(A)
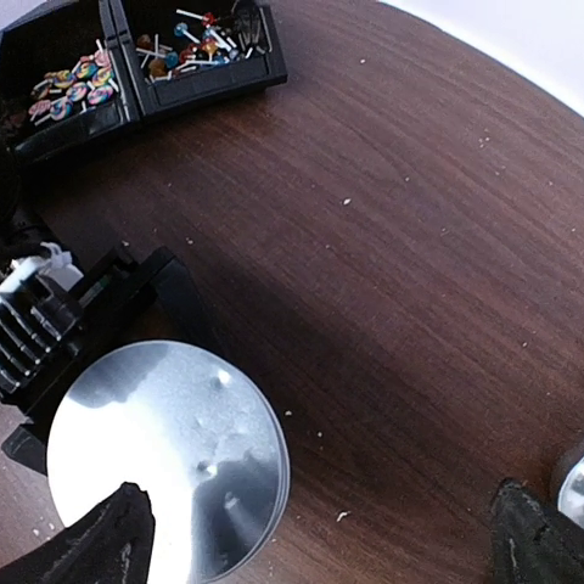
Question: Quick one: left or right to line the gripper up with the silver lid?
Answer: left

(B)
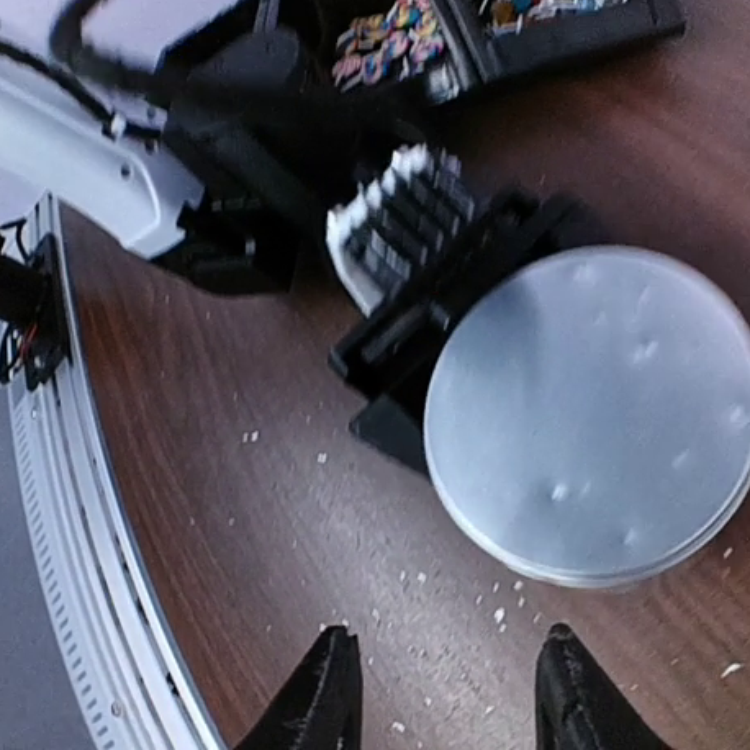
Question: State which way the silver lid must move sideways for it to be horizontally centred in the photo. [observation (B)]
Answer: left

